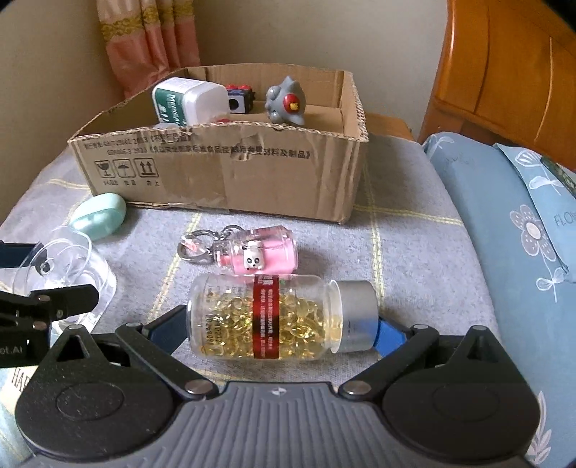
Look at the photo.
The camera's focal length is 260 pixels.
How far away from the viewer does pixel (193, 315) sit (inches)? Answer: Roughly 4.5 in.
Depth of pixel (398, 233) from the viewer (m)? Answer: Depth: 0.210 m.
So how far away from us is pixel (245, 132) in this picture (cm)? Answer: 15.9 cm from the camera.
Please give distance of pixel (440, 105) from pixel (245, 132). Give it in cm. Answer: 65.6 cm or so.
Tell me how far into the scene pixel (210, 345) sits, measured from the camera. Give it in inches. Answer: 4.6 in.
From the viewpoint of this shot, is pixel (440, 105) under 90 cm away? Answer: Yes.
